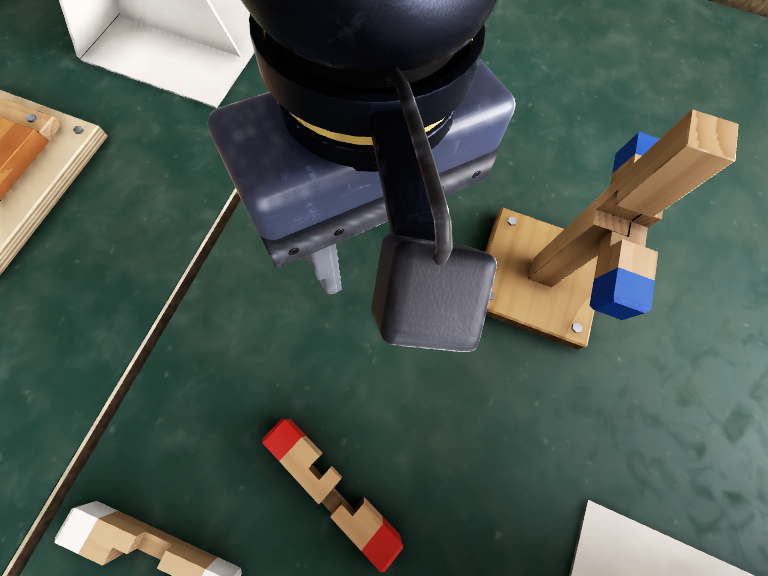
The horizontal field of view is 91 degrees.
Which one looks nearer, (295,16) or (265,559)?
(295,16)

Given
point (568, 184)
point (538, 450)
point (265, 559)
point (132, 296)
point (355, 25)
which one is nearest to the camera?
point (355, 25)

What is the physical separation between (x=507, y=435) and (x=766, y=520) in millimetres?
241

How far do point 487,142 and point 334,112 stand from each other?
0.08 meters

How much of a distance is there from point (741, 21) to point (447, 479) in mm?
755

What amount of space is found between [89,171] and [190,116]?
0.422 feet

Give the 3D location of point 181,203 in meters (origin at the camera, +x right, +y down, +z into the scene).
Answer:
(-0.225, -0.094, 0.419)

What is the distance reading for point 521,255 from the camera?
1.297 feet

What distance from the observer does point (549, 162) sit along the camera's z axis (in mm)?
456

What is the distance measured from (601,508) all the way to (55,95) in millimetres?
744

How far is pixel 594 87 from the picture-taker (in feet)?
1.63

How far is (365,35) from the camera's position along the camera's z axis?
0.260 ft

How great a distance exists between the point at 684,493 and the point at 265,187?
17.48 inches

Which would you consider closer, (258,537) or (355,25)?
(355,25)

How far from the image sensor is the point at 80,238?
401 millimetres

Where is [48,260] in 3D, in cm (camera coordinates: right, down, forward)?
(-34.9, -2.9, 39.2)

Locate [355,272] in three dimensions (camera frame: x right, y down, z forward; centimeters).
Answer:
(-3.0, -1.7, 40.1)

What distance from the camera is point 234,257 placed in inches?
15.80

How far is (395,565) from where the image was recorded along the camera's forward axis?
1.046 ft

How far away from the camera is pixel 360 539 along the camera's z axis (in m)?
0.30

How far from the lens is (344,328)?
15.02 inches

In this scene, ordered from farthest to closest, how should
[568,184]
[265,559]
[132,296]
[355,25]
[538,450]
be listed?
[568,184], [132,296], [538,450], [265,559], [355,25]

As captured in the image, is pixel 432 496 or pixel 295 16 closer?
pixel 295 16
